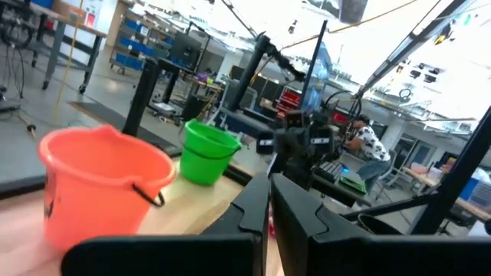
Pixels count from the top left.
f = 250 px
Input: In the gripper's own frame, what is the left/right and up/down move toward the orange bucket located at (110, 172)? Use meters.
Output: left 0.236 and down 0.131
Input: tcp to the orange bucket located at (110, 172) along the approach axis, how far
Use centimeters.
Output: 26.5
